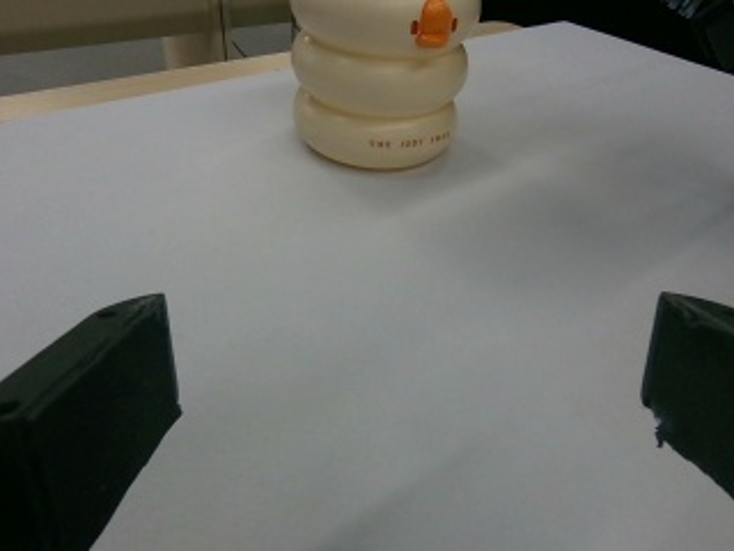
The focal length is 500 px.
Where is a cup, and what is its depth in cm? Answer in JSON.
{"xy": [377, 88], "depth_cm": 26.2}
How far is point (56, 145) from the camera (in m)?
0.29
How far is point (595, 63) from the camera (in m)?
0.49
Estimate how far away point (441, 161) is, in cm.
31.6
